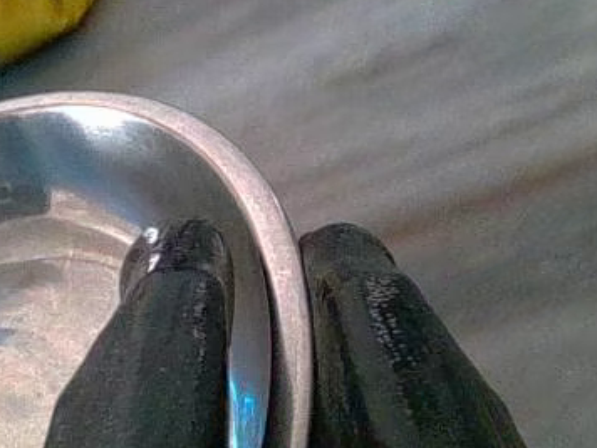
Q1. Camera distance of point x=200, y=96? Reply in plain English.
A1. Its depth is about 0.225 meters.

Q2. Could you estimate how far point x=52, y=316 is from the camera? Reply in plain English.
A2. Maybe 0.149 meters.

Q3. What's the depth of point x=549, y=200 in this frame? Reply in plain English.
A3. Maybe 0.137 meters.

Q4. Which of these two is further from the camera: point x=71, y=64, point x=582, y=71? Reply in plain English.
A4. It's point x=71, y=64.

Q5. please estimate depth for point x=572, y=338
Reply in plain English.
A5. It's 0.115 meters away.

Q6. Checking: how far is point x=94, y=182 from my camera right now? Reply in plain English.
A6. Somewhere near 0.150 meters.

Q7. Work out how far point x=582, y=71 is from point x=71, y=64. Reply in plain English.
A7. ~0.216 meters

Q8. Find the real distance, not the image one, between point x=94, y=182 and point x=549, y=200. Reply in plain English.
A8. Best guess: 0.095 meters.

